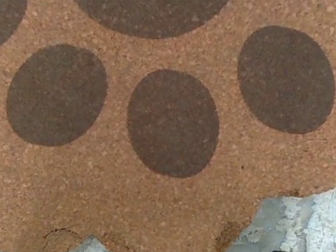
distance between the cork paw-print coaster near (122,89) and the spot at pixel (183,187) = 2.6 centimeters.
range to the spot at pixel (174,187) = 8.6 centimeters.
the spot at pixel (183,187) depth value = 8.6 centimeters.
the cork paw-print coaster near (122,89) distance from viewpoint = 8.3 centimeters.
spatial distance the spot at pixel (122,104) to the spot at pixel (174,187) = 2.2 centimeters.
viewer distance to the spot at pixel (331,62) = 8.4 centimeters.
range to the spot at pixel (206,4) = 8.1 centimeters.
